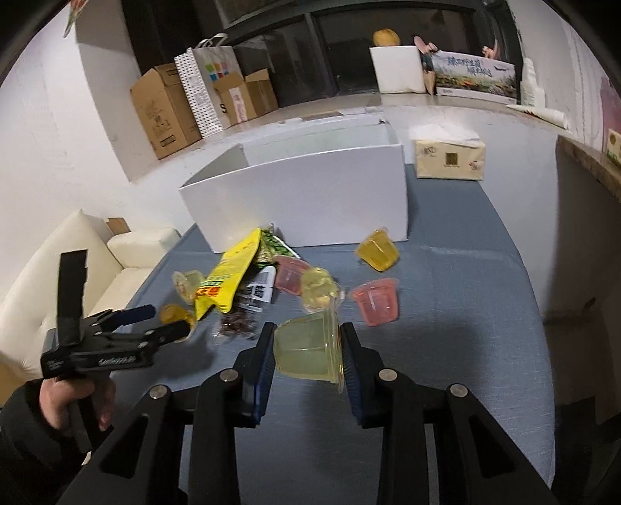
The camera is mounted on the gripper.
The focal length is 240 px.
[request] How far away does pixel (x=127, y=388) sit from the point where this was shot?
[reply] approximately 20.5 centimeters
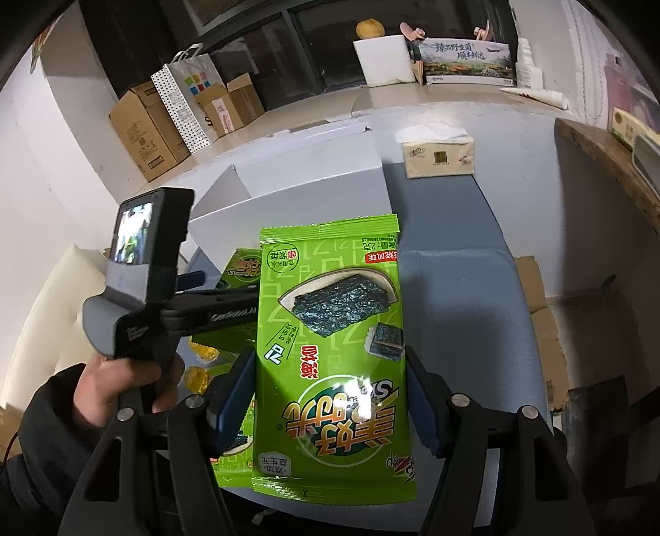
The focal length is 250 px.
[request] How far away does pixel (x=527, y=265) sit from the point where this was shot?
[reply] approximately 58.8 centimeters
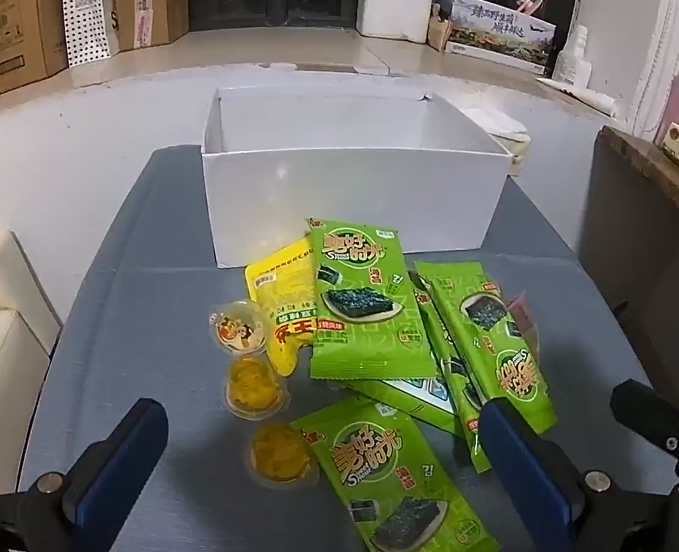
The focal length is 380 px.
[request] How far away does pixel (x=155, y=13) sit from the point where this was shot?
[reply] approximately 61.3 centimeters
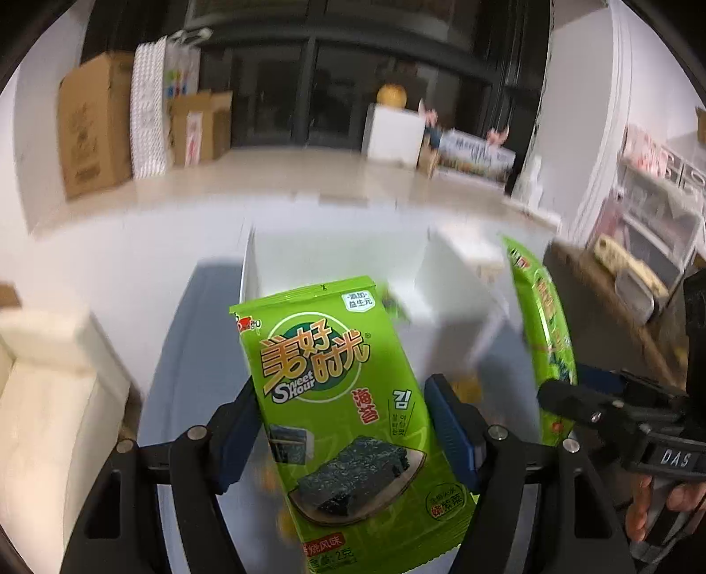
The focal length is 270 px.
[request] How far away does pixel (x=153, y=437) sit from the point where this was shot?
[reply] approximately 20.5 centimeters
